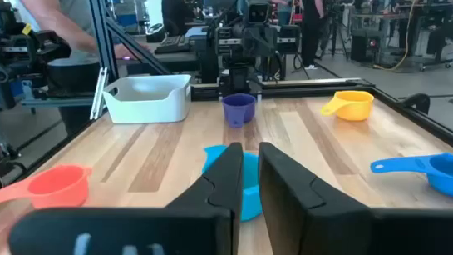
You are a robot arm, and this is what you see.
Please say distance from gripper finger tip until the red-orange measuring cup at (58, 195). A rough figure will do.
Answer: about 0.33 m
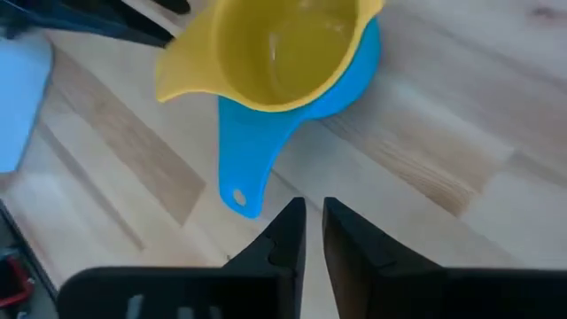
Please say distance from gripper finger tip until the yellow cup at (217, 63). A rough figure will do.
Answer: about 0.08 m
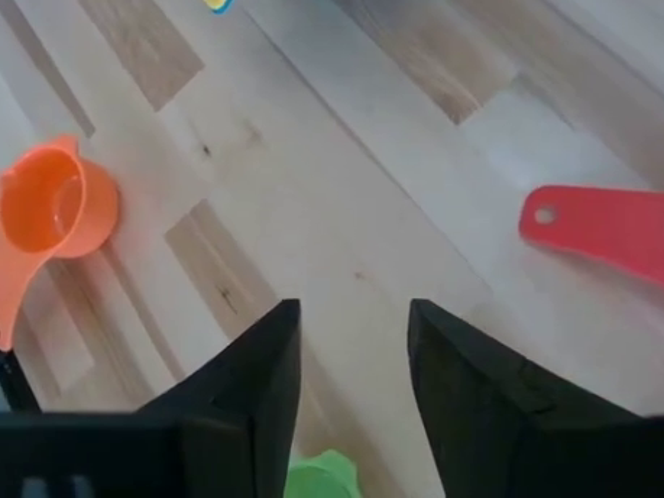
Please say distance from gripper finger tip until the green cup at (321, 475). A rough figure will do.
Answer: about 0.16 m
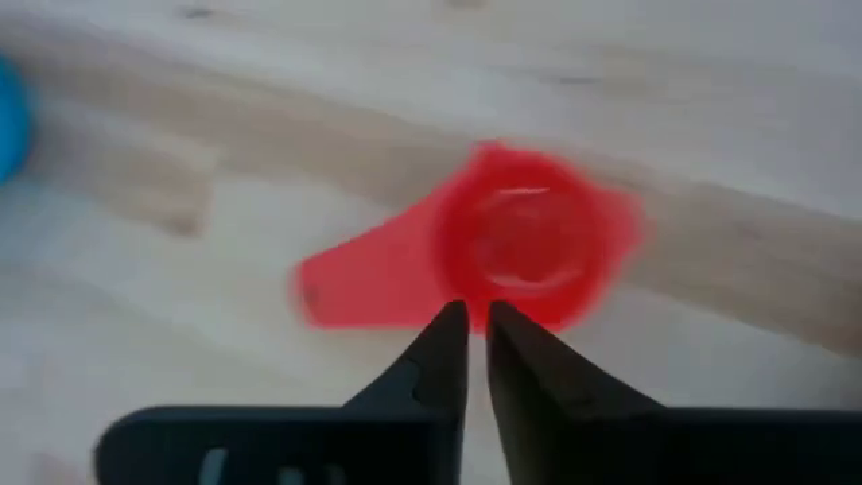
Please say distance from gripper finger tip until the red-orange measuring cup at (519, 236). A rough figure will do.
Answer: about 0.06 m
